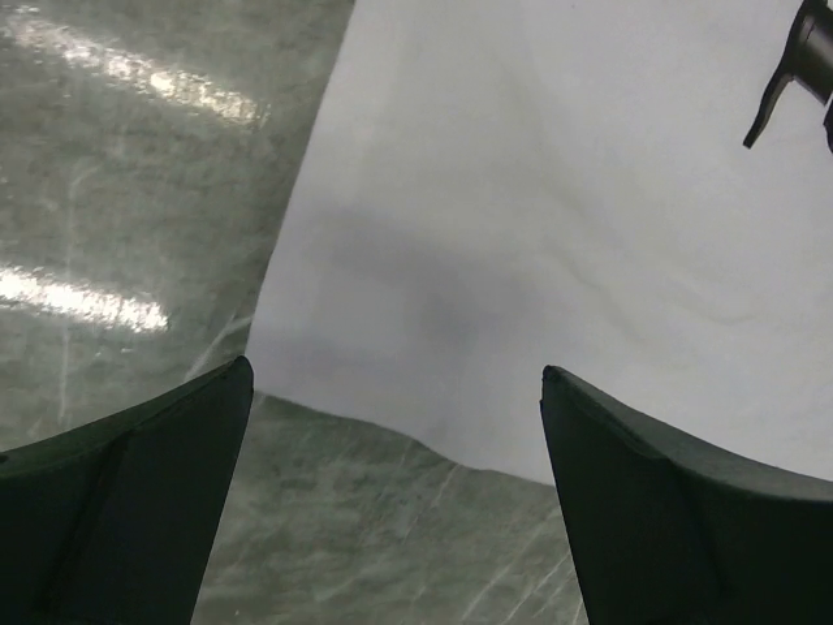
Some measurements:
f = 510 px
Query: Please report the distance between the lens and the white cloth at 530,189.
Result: 23.1 cm.
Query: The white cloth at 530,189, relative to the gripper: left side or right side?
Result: right
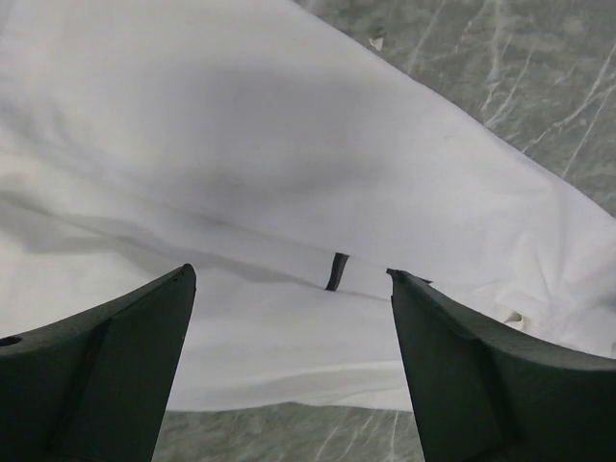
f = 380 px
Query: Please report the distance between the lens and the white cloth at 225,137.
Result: 20.3 cm.
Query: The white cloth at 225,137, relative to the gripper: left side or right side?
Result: left
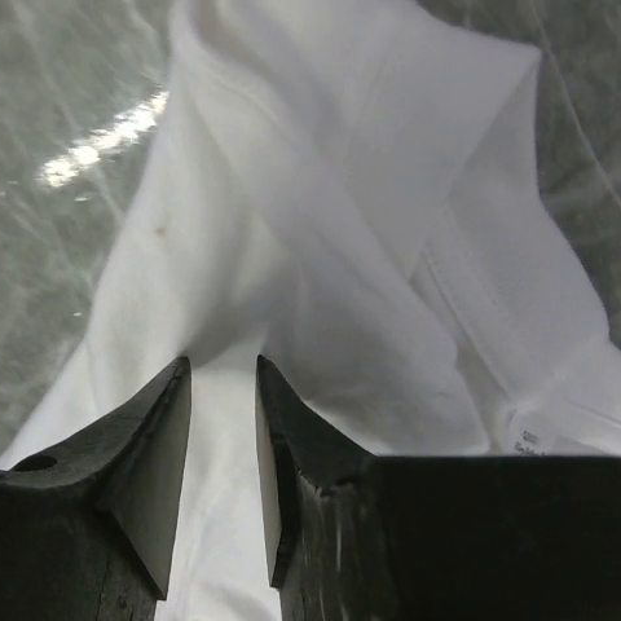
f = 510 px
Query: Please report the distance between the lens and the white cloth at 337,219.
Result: 12.3 cm.
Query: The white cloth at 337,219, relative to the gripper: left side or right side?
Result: right
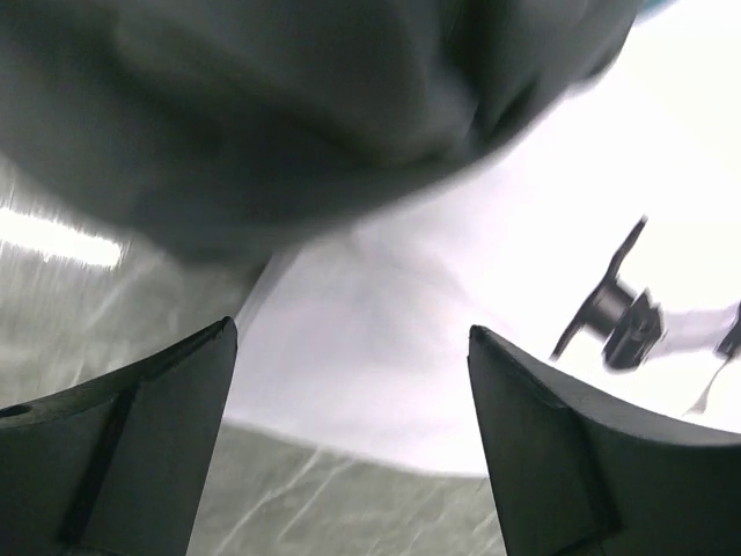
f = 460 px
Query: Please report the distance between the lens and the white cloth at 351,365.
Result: 25.2 cm.
